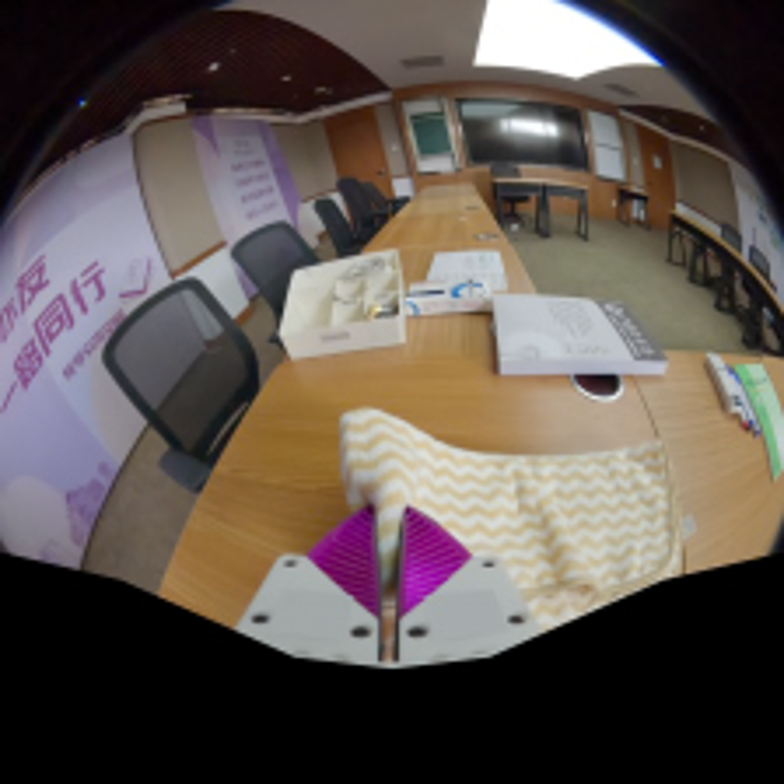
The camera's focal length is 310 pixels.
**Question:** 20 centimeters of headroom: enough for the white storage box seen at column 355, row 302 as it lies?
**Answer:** Yes.

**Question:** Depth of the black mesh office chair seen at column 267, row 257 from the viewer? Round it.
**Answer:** I'd say 119 centimeters.

